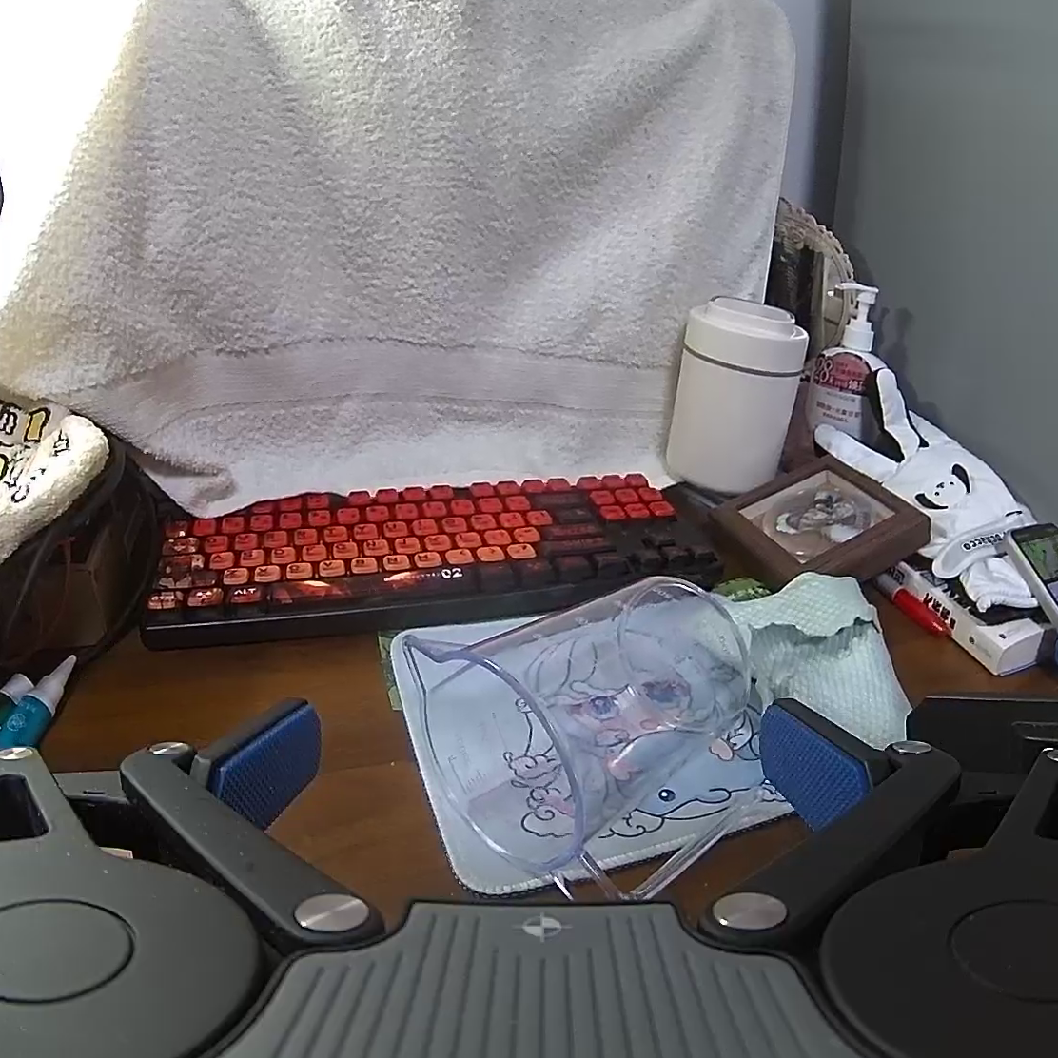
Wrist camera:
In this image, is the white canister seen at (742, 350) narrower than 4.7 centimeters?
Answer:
no
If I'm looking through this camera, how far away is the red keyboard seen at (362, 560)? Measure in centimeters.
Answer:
roughly 38.4 centimeters
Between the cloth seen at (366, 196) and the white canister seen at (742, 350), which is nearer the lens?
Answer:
the cloth
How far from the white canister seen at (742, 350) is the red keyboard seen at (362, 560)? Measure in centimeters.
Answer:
roughly 28.4 centimeters
